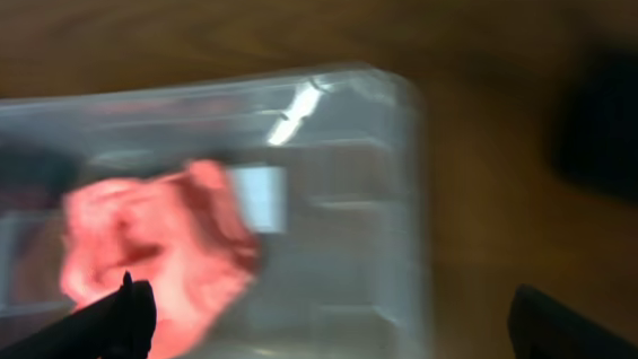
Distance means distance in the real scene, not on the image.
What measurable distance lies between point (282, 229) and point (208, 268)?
81 millimetres

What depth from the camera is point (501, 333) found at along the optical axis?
13.30 inches

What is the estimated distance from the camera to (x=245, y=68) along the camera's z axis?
0.426 m

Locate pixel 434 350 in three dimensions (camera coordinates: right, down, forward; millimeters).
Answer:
(111, 164, 347)

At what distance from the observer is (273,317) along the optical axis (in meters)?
0.378

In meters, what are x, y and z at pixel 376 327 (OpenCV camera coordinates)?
(0.057, 0.146, 0.359)

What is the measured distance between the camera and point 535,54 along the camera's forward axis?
36.5 centimetres

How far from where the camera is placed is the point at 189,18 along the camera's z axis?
1.472ft

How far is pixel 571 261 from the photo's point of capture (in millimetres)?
333

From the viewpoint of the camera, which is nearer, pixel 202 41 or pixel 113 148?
pixel 113 148

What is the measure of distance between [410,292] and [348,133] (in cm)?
17.2

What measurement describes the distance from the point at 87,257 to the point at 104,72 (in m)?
0.236

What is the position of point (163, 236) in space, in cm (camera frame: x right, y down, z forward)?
(-14.8, 5.4, 35.3)

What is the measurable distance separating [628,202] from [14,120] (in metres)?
0.559

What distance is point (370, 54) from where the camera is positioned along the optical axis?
0.400m

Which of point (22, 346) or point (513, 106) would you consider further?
point (513, 106)

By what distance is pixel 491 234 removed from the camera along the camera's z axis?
0.350 m

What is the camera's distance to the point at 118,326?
0.268 ft

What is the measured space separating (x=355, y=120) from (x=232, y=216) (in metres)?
0.164

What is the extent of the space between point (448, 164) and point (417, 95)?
0.080 metres
